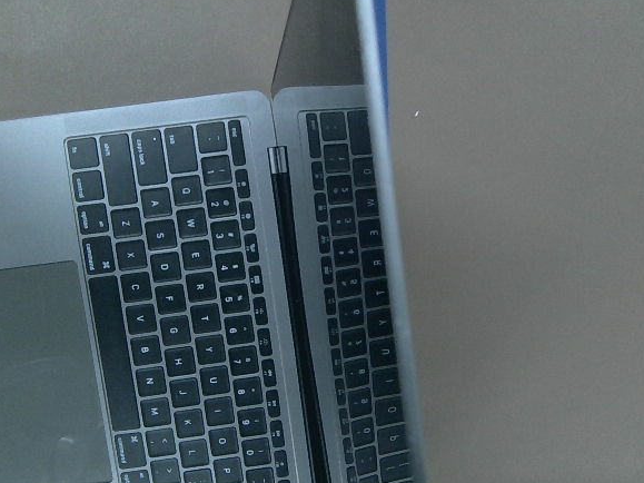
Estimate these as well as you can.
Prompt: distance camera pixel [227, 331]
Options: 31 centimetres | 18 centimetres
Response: 31 centimetres

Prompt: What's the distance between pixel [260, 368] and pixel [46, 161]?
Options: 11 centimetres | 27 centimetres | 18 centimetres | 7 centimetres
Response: 18 centimetres

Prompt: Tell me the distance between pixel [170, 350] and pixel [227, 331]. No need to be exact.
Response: 4 centimetres

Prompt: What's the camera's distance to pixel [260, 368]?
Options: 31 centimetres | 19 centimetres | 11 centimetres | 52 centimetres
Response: 31 centimetres

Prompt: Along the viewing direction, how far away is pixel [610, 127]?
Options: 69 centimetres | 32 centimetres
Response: 32 centimetres

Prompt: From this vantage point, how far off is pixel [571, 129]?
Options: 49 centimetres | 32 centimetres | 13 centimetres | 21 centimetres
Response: 32 centimetres

